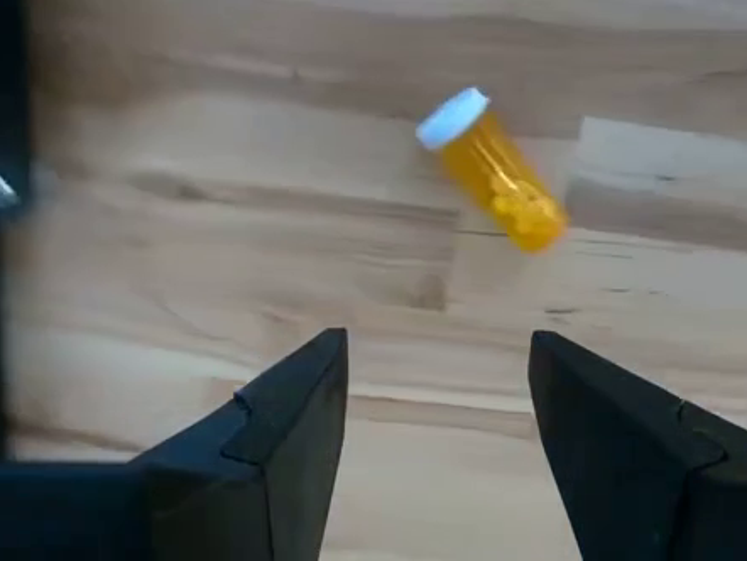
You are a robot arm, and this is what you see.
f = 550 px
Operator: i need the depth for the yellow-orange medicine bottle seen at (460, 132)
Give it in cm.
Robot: Roughly 19.8 cm from the viewpoint.
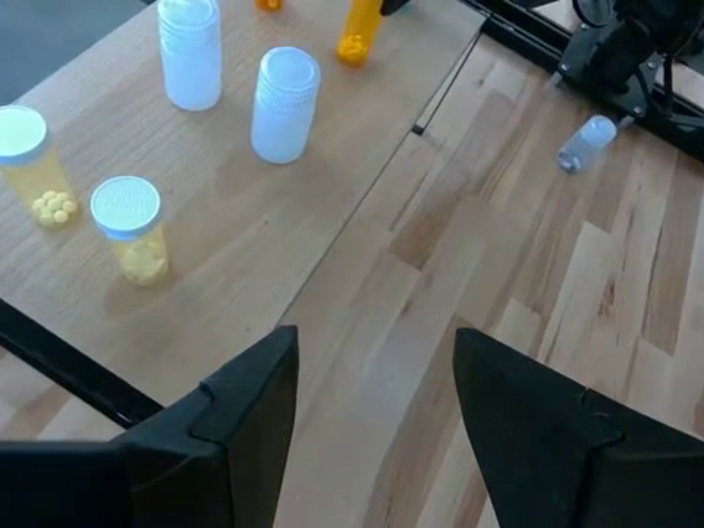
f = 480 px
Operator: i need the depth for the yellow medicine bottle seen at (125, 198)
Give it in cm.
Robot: Roughly 19.1 cm from the viewpoint.
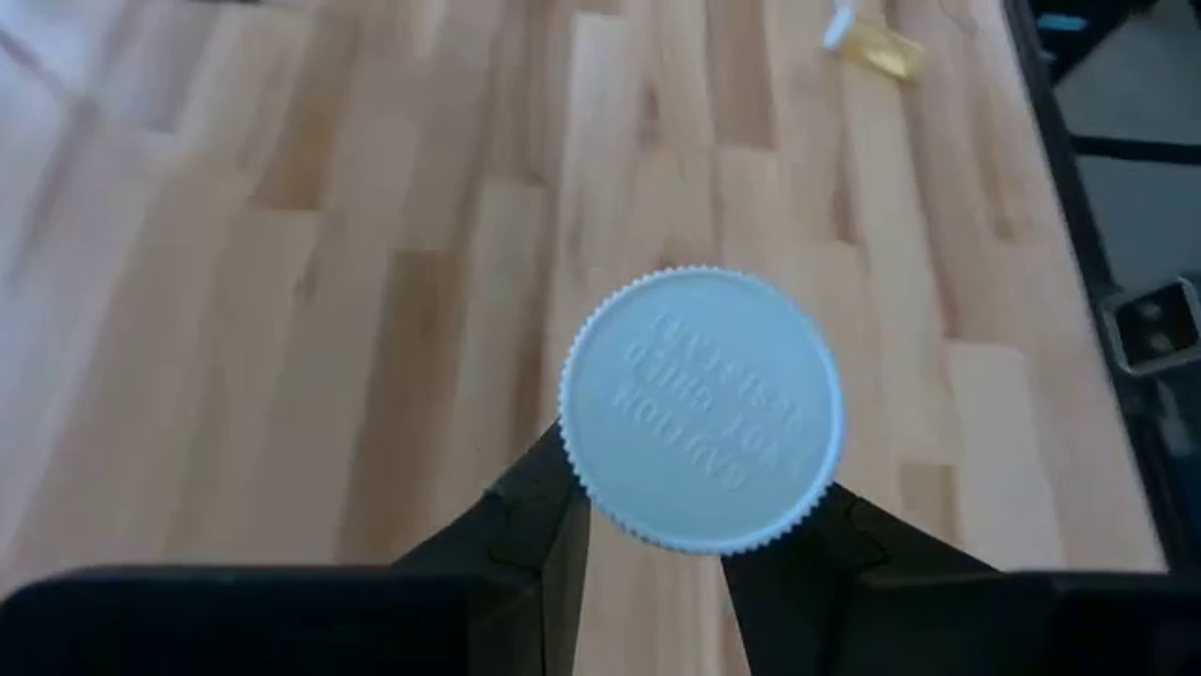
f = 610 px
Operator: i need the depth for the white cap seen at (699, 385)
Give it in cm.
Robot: Roughly 6.2 cm from the viewpoint.
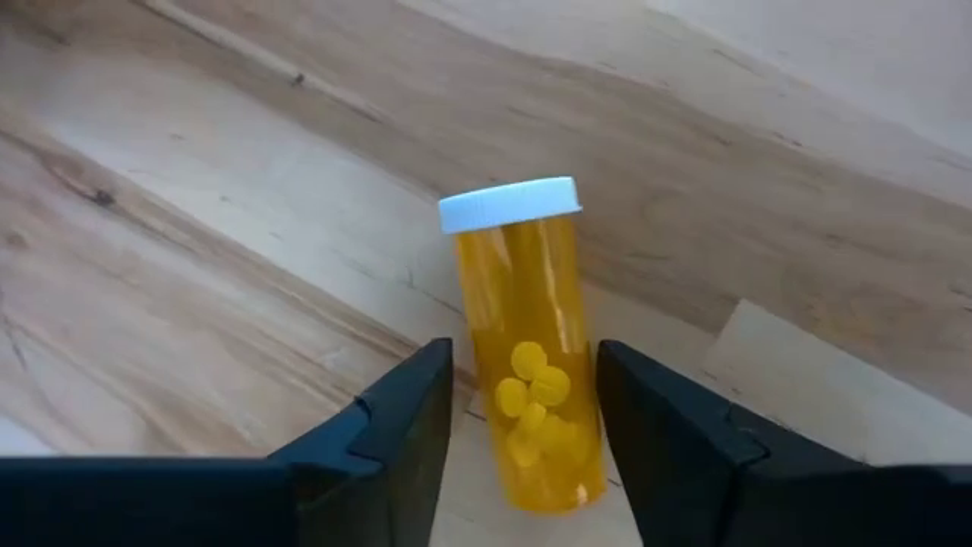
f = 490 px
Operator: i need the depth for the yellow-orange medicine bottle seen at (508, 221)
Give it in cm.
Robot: Roughly 8.8 cm from the viewpoint.
